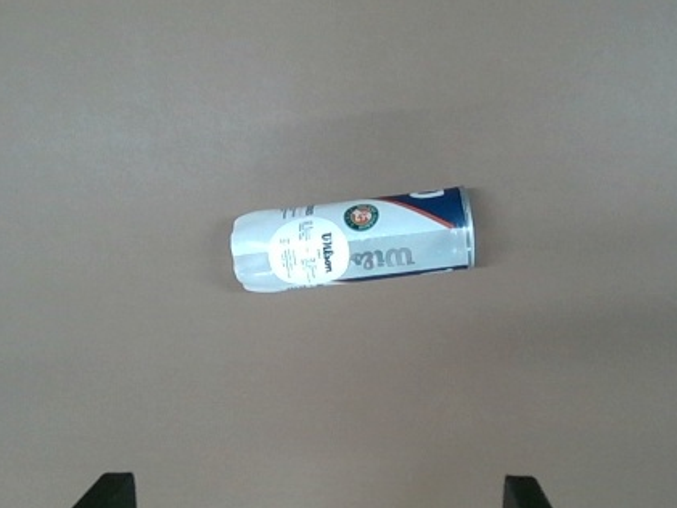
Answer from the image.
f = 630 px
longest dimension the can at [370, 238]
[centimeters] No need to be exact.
Physically, the can at [370, 238] is about 21 centimeters in length.

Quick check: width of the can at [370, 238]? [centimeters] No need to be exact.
A grasp on the can at [370, 238] requires a jaw opening of about 7 centimeters.

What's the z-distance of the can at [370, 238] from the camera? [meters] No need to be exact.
The depth of the can at [370, 238] is 0.53 meters.

